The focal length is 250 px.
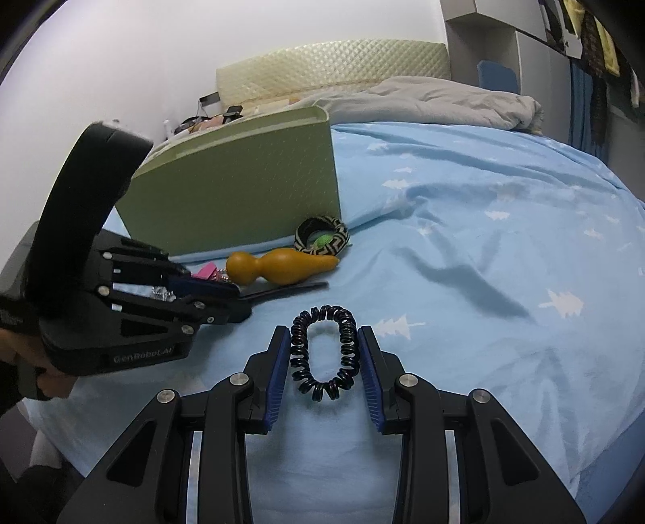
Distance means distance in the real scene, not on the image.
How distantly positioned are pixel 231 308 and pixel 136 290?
144 mm

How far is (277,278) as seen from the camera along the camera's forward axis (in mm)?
182

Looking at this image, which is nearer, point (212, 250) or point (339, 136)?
point (212, 250)

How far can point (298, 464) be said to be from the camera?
0.298ft

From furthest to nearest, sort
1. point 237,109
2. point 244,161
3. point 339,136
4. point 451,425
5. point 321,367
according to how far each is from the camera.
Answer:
point 237,109 → point 339,136 → point 244,161 → point 321,367 → point 451,425

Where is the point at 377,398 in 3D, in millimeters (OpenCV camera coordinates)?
(19, 42, 72)

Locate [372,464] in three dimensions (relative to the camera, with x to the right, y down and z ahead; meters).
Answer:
(0.024, 0.090, 0.087)

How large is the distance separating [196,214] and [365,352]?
20.5 cm

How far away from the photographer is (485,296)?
0.444 ft

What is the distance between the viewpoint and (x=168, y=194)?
20.2 centimetres

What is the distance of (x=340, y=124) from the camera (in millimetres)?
650

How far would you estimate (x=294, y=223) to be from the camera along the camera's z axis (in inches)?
9.13

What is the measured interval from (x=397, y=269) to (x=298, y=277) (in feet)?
0.248

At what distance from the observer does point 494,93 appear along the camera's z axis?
0.614 m

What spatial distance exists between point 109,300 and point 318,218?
18.0 cm

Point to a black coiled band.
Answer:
[325,353]

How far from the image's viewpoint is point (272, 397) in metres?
0.075
